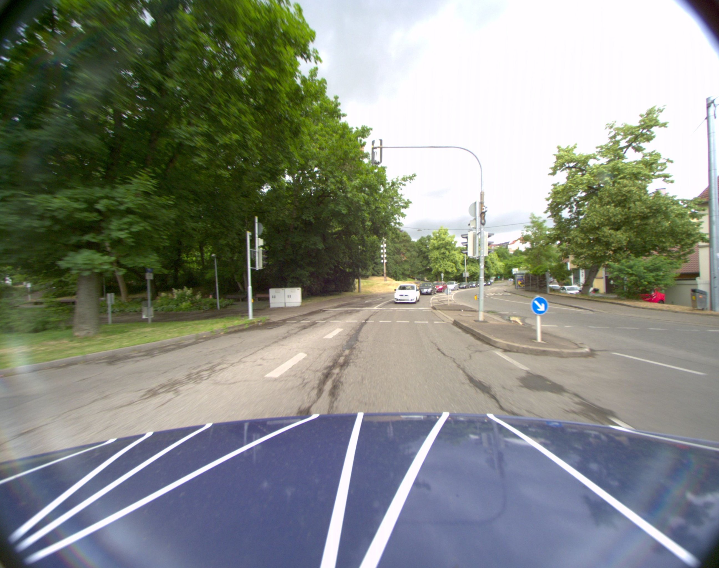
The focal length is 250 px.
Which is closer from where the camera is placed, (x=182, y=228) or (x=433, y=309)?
(x=182, y=228)

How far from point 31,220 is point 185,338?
204 inches

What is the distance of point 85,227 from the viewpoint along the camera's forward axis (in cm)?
749

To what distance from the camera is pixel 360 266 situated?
2769cm

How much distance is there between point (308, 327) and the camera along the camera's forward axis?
33.2 feet

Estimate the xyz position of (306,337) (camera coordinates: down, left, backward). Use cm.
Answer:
(164, 173, -810)

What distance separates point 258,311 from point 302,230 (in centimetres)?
667

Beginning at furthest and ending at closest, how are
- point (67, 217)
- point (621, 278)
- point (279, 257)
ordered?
point (279, 257) > point (621, 278) > point (67, 217)

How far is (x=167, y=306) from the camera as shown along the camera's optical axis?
18.6m

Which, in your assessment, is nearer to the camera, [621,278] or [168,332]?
[168,332]

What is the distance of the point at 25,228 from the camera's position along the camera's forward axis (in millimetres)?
6822

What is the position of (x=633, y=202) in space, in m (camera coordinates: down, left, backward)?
(-4.77, -15.35, -14.21)

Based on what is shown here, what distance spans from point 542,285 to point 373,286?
2376 cm

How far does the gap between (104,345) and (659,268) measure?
23716 millimetres

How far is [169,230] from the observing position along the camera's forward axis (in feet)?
31.7

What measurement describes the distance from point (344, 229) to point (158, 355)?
2129 centimetres

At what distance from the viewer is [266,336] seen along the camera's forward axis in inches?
342

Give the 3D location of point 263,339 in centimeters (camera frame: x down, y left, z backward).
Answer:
(172, 318, -820)

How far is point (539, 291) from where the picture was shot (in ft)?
85.4

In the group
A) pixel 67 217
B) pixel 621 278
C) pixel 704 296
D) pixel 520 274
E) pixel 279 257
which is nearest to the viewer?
pixel 67 217

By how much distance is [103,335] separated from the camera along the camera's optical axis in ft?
30.4

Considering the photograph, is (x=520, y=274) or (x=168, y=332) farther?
(x=520, y=274)

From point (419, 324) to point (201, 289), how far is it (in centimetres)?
3773
